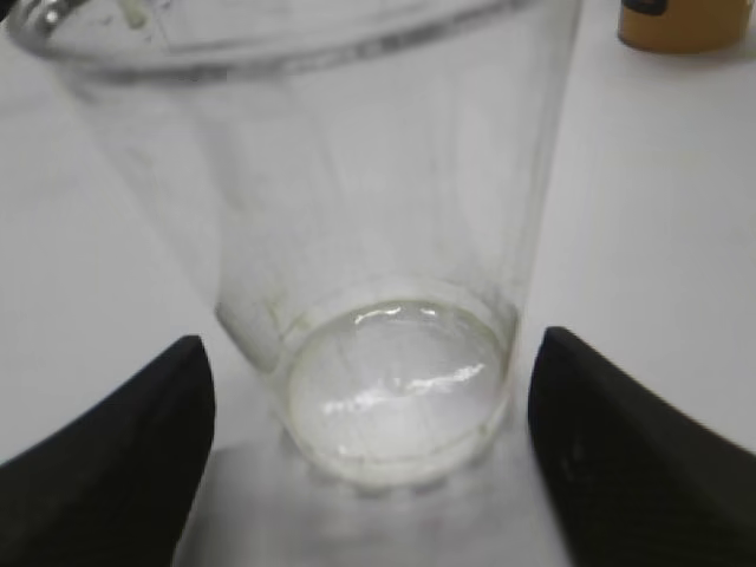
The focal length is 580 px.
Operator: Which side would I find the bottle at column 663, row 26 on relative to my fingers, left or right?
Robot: right
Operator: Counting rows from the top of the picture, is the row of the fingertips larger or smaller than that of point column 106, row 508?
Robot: smaller
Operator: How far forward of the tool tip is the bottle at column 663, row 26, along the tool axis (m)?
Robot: roughly 0.146m
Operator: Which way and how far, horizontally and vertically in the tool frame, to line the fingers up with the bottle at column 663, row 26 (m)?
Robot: 0.117m right, then 0.062m up
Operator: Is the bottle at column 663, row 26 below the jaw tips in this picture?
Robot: no
